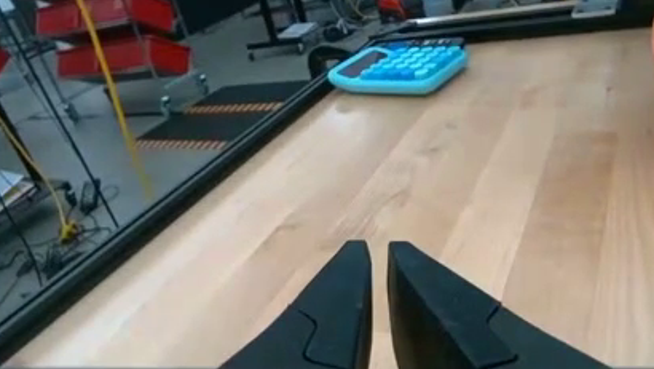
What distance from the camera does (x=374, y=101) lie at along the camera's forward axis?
61.7 cm

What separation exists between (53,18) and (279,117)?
12.049ft

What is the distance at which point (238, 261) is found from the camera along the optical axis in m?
0.39

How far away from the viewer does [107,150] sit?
3.49 metres

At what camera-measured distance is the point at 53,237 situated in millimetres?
2529

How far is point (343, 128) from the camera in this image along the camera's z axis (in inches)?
22.30

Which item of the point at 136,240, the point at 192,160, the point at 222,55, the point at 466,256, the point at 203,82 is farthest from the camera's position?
the point at 222,55

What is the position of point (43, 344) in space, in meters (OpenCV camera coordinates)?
(-0.198, 0.112, 0.367)

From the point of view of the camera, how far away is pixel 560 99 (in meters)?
0.49

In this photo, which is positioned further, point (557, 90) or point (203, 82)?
point (203, 82)

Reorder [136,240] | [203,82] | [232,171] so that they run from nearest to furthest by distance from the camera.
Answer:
1. [136,240]
2. [232,171]
3. [203,82]

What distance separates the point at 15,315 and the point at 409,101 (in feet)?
1.40

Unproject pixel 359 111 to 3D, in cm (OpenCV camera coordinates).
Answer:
(3.8, -8.6, 60.2)

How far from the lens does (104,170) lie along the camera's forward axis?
125.62 inches

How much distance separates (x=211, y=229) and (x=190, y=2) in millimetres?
4536

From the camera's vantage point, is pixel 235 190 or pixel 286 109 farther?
pixel 286 109

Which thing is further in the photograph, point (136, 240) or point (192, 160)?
point (192, 160)

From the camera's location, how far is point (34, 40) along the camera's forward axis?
3732 millimetres

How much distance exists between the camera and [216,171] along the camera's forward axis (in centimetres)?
52.5

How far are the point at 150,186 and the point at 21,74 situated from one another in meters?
1.35

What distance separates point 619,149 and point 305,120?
1.133ft

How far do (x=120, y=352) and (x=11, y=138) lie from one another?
110.21 inches

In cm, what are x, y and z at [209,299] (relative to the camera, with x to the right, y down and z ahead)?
(-8.1, 7.9, 36.1)
